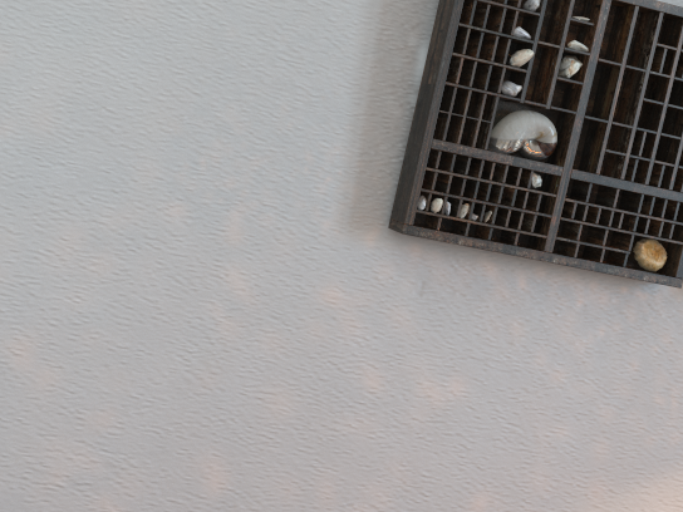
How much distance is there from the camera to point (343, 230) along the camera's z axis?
1657 mm

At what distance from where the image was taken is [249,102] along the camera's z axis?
1.59 meters

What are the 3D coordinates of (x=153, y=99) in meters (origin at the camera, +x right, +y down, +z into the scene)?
(-0.26, -0.22, 1.54)

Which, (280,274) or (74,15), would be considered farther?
(280,274)

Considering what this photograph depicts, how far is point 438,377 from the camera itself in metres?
1.73

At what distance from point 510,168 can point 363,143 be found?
0.22 metres

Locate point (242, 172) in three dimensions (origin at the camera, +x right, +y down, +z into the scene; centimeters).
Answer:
(-14, -12, 160)

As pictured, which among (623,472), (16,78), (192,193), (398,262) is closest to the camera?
(16,78)

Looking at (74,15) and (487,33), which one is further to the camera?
(487,33)

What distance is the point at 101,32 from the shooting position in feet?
4.95

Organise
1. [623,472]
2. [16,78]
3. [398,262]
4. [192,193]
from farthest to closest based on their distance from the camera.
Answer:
1. [623,472]
2. [398,262]
3. [192,193]
4. [16,78]

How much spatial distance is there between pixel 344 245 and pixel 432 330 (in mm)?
194

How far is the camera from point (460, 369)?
5.72 feet

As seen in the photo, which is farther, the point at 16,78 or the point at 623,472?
the point at 623,472

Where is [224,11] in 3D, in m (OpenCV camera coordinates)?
(-0.17, -0.35, 1.56)

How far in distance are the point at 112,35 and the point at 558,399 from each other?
89 cm

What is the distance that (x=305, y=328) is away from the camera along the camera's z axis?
166 cm

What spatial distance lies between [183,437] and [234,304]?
0.21 meters

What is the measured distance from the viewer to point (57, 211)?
1519 millimetres

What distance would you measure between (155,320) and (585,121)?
722mm

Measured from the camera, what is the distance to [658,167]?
5.72ft

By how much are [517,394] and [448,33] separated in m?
0.57

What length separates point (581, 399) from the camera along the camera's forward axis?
5.96 feet
